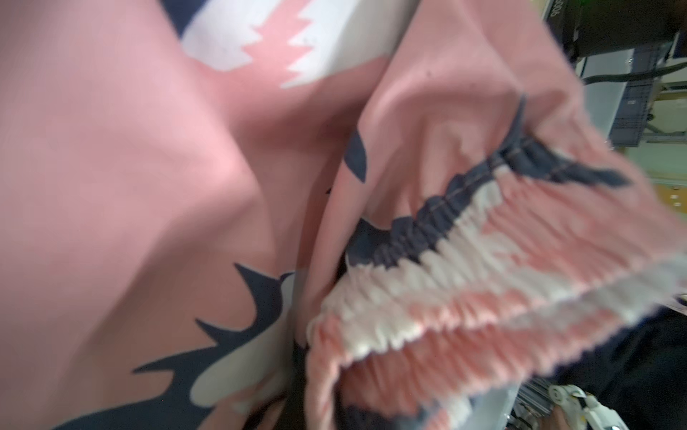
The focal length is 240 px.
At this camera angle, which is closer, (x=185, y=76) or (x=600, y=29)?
(x=185, y=76)

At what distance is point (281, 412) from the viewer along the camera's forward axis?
6.0 cm

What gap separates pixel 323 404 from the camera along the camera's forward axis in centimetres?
6.2

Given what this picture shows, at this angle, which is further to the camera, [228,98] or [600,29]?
[600,29]

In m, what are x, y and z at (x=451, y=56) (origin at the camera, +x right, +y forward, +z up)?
(0.029, 0.060, 0.036)

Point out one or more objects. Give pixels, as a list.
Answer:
- gathered elastic waistband (483, 260)

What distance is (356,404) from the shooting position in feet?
0.202

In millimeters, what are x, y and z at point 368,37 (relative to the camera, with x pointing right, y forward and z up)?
(9, 65, 43)

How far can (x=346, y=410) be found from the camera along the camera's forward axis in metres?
0.061

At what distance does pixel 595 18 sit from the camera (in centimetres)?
21.5

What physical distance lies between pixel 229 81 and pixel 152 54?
1.5 cm

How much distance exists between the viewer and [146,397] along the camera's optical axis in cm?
6.8

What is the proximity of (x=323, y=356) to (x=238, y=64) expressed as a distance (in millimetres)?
70

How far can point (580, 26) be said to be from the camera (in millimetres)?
223

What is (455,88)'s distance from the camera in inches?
2.37

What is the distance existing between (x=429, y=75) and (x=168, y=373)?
0.348ft
